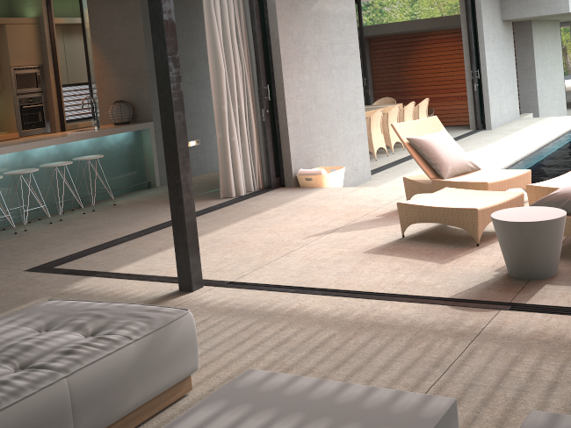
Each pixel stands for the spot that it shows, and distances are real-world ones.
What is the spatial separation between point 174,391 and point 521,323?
187cm

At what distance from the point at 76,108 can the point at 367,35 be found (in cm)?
859

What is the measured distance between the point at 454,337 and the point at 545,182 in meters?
3.05

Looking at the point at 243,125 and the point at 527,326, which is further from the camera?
the point at 243,125

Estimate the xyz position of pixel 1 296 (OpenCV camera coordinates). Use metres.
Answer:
(-2.10, 0.60, 5.89)

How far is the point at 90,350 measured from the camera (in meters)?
3.29

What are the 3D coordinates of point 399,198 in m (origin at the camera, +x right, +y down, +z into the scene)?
(1.20, -0.17, 8.21)

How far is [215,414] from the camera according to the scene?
2.96 meters

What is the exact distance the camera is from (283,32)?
9362 mm

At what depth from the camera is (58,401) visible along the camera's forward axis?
3051mm

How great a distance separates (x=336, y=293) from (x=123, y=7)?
6820 millimetres

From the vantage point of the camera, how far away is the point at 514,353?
3873 mm

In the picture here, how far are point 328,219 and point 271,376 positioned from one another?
433 cm

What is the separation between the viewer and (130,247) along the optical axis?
717cm

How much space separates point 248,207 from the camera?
8592 millimetres

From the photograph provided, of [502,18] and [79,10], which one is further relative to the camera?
[502,18]

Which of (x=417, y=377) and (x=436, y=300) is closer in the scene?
(x=417, y=377)

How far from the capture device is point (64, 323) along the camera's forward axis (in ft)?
12.3

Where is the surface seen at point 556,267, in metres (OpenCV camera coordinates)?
(1.74, 0.34, 5.05)

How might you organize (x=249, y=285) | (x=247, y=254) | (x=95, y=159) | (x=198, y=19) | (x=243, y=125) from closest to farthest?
(x=249, y=285)
(x=247, y=254)
(x=243, y=125)
(x=95, y=159)
(x=198, y=19)

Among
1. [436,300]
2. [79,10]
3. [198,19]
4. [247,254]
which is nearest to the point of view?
[436,300]

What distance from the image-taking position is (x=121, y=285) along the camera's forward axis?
19.1 feet

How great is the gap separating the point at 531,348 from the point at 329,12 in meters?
7.32
